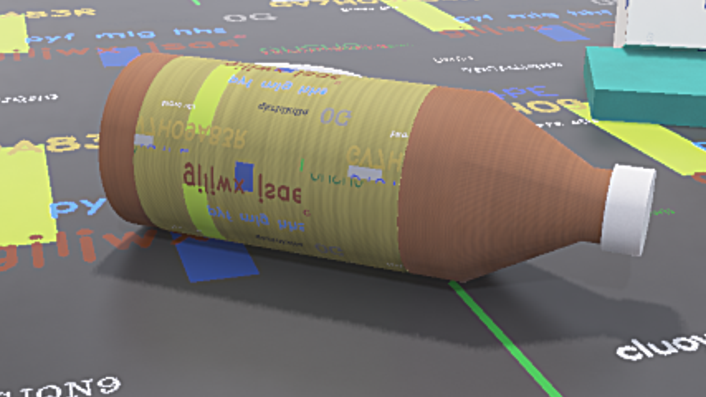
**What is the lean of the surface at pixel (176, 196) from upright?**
Approximately 13°

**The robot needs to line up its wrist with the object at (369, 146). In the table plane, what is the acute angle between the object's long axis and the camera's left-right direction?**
Approximately 21°

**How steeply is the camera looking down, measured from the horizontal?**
Approximately 21°

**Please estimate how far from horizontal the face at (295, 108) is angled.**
Approximately 36°

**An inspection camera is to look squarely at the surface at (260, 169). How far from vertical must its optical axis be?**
Approximately 77°

